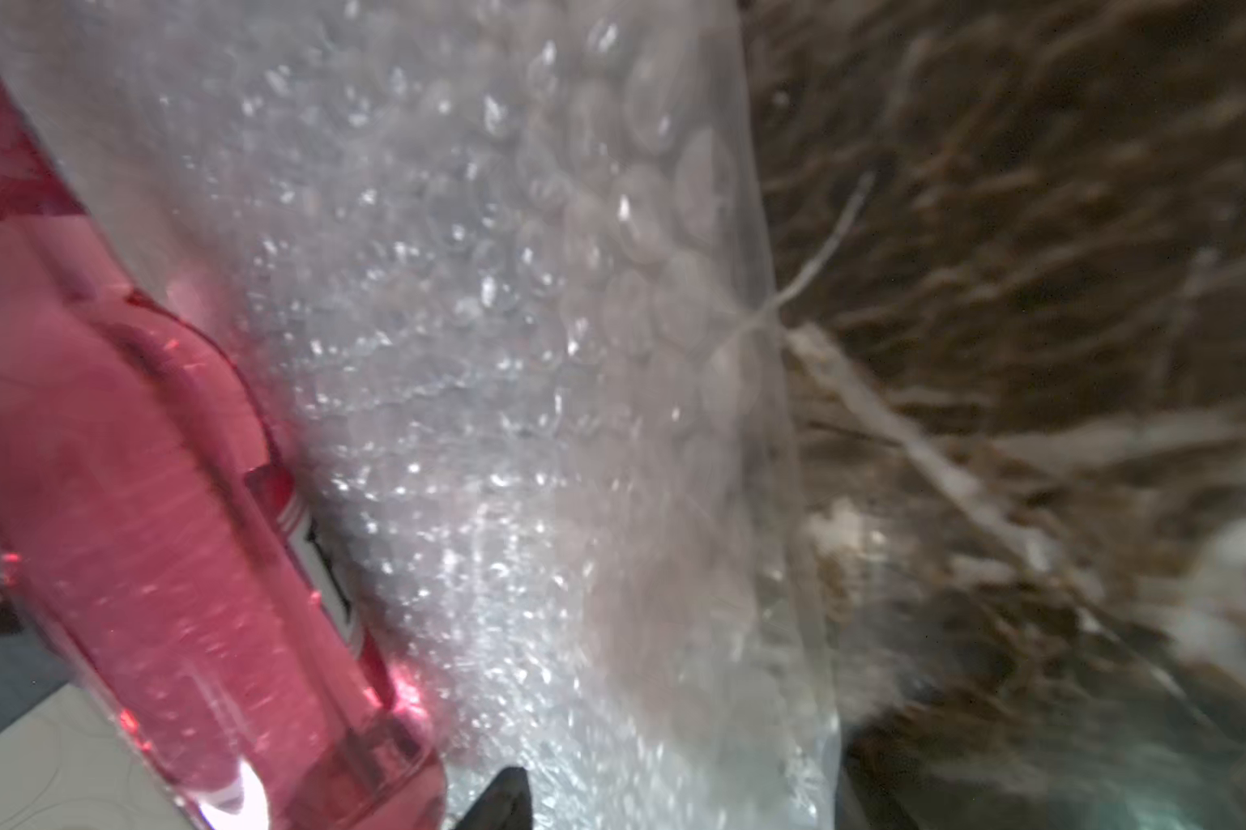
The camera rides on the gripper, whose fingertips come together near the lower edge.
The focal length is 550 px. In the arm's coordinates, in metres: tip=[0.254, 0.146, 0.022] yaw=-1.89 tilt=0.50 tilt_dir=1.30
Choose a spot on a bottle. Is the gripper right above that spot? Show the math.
Bottle: at (93, 450)
Spot straight below the gripper: (721, 727)
Gap right in the picture ≈ -0.131 m
Gap up in the picture ≈ 0.041 m
Picture right, in the arm's axes = (cos(yaw), sin(yaw)) = (cos(-1.89), sin(-1.89)) = (-0.314, -0.949)
Picture up, in the arm's axes = (-sin(yaw), cos(yaw)) = (0.949, -0.314)
Move = gap right × picture right + gap up × picture up = -0.131 × (-0.314, -0.949) + 0.041 × (0.949, -0.314) = (0.080, 0.111) m
Goal = tip + move = (0.254, 0.146) + (0.080, 0.111) = (0.334, 0.257) m
Length of the move = √(0.080² + 0.111²) = 0.137 m
Lined up (within 0.02 m)? 0.137 ≥ 0.02, so no
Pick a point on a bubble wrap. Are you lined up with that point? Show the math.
Bubble wrap: at (454, 187)
Spot straight below the gripper: (721, 727)
Gap right in the picture ≈ -0.048 m
Gap up in the picture ≈ 0.087 m
Picture right, in the arm's axes = (cos(yaw), sin(yaw)) = (cos(-1.89), sin(-1.89)) = (-0.314, -0.949)
Picture up, in the arm's axes = (-sin(yaw), cos(yaw)) = (0.949, -0.314)
Move = gap right × picture right + gap up × picture up = -0.048 × (-0.314, -0.949) + 0.087 × (0.949, -0.314) = (0.098, 0.018) m
Goal = tip + move = (0.254, 0.146) + (0.098, 0.018) = (0.352, 0.164) m
Length of the move = √(0.098² + 0.018²) = 0.100 m
Lined up (within 0.02 m)? 0.100 ≥ 0.02, so no
